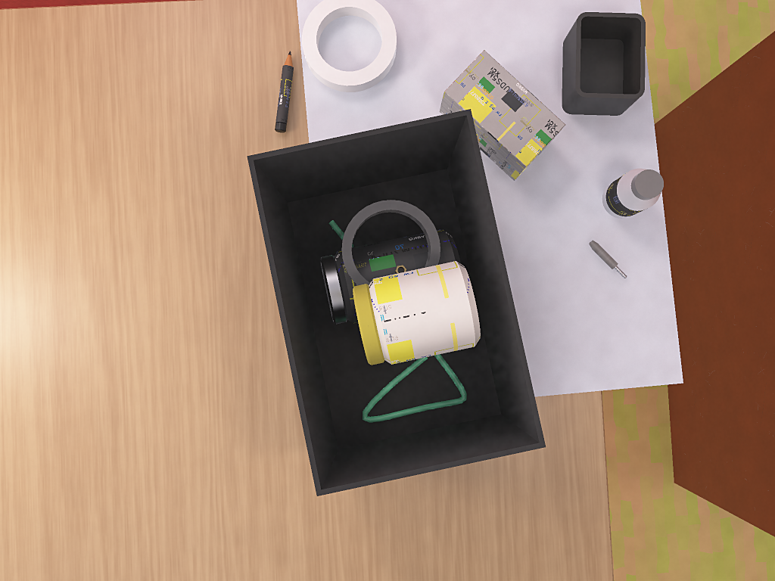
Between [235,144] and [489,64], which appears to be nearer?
[489,64]

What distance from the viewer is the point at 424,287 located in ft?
2.117

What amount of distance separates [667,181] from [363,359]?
3.155ft

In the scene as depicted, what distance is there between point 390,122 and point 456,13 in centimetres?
15.2

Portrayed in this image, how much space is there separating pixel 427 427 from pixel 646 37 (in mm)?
1177

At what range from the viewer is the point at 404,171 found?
0.832 metres

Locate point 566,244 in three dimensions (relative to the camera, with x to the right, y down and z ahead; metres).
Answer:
(0.208, -0.053, 0.866)

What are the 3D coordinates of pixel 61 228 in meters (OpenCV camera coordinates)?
(-0.380, -0.072, 0.869)

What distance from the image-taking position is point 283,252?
0.726 meters

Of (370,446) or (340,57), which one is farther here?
(340,57)

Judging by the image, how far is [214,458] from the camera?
0.855 m

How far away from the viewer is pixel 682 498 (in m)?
1.578

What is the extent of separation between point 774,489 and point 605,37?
0.758 metres

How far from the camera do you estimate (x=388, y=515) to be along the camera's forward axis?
2.791 feet

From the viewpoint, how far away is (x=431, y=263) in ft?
2.346

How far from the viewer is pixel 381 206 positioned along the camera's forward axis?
2.339 feet
